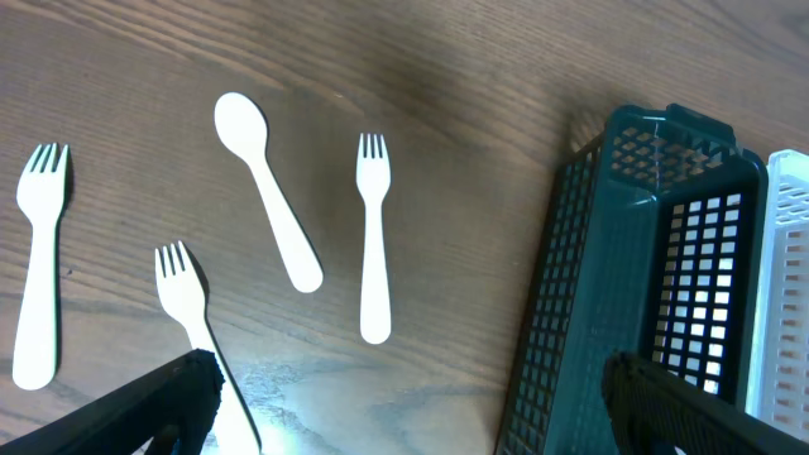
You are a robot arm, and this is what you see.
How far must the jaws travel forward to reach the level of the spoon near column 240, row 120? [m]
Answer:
The spoon near column 240, row 120: 0.239 metres.
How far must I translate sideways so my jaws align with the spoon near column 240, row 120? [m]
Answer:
Just about 0.125 metres left.
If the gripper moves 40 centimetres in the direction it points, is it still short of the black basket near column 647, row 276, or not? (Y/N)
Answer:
N
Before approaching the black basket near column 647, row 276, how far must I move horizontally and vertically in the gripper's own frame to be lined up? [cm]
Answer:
It's 20.5 centimetres right and 11.8 centimetres down.
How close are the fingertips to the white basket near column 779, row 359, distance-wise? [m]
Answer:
0.416 metres away.
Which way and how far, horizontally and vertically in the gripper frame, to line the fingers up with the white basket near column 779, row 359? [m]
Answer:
It's 0.319 metres right and 0.183 metres down.
